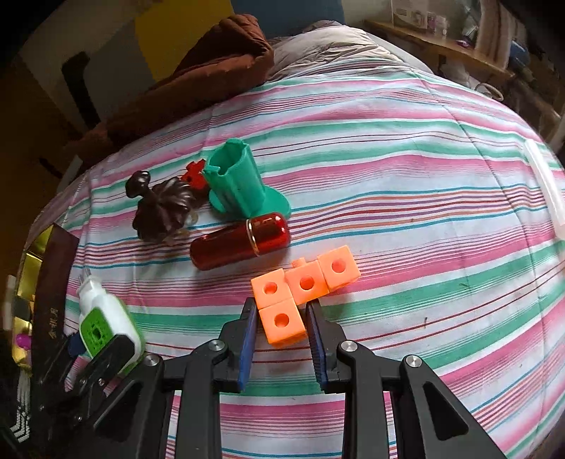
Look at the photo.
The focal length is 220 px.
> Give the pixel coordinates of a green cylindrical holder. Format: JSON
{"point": [240, 180]}
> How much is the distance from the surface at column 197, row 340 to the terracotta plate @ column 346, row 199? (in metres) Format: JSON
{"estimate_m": null}
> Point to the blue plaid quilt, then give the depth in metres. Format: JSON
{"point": null, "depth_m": null}
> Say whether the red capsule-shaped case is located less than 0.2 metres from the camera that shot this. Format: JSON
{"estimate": true}
